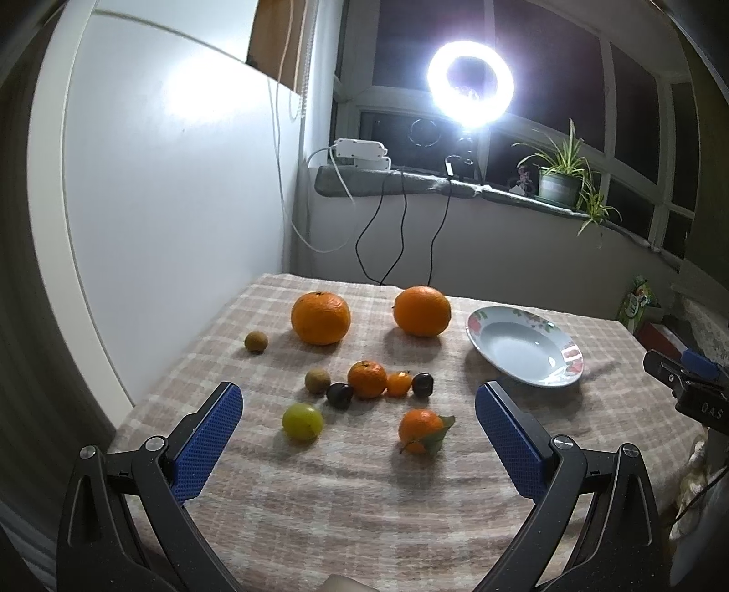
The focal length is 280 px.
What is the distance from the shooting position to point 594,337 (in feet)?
1.283

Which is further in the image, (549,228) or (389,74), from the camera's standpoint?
(389,74)

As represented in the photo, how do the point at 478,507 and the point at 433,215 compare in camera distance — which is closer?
the point at 478,507

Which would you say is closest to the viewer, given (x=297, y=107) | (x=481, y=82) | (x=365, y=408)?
(x=365, y=408)

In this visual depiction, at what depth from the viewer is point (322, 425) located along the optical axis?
0.727ft

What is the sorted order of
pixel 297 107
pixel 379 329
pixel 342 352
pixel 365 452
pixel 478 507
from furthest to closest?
pixel 297 107, pixel 379 329, pixel 342 352, pixel 365 452, pixel 478 507

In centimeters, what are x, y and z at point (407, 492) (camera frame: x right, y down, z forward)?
(3.7, 14.4, 17.6)

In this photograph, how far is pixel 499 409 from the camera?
0.275 ft

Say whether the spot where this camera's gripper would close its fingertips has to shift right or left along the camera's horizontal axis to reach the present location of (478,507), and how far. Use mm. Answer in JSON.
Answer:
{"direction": "right", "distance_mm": 92}

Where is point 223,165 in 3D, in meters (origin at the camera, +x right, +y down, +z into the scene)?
(-0.205, -0.206, 0.350)

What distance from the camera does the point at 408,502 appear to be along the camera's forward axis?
6.58 inches

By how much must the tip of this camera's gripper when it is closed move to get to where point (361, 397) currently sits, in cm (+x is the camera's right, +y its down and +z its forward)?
(0.2, 5.8, 13.2)

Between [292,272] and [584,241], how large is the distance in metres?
0.899

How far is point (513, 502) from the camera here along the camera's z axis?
157 mm

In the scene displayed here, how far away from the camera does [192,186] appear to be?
0.957 ft

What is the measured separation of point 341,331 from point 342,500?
0.198 m

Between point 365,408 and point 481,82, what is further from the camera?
point 481,82

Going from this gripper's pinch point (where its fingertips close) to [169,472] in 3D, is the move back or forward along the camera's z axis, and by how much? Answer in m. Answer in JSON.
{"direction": "back", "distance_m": 0.076}

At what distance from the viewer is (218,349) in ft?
1.010

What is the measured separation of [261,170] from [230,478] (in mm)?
507

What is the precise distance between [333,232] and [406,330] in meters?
0.456

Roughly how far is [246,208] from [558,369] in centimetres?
55.4

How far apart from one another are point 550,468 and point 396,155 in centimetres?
155.1

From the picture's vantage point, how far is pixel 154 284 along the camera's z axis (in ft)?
0.841

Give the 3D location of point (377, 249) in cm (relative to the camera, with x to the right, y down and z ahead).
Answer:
(4.9, -14.0, 72.8)

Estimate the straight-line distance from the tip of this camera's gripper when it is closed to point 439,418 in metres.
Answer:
0.119

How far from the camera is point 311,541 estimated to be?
135 mm
